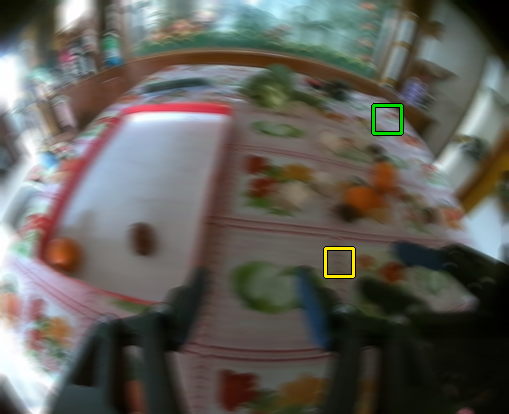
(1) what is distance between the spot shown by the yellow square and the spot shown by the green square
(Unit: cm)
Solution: Around 52.0 centimeters
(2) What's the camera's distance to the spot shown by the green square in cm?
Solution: Around 41.8 centimeters
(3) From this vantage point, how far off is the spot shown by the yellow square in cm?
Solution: Around 18.4 centimeters
